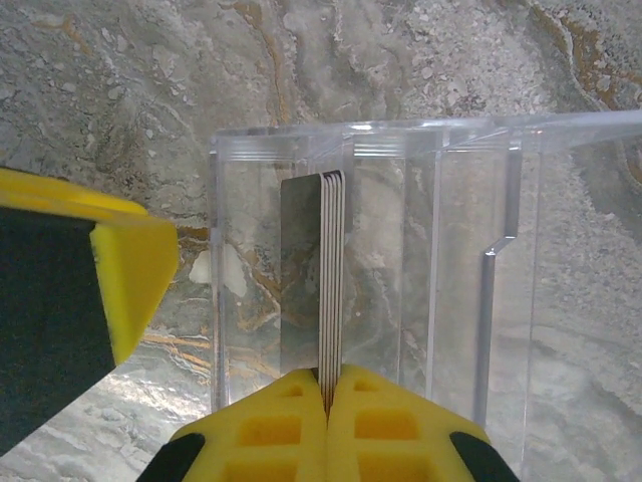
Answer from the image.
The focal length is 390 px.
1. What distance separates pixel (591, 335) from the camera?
149 millimeters
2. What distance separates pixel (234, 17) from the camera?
136 millimeters
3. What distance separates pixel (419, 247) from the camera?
145 millimeters
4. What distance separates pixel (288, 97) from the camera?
139 millimeters
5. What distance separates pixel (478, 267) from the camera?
146 millimeters
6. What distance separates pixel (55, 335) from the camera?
82 millimeters
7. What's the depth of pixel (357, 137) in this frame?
141 millimeters
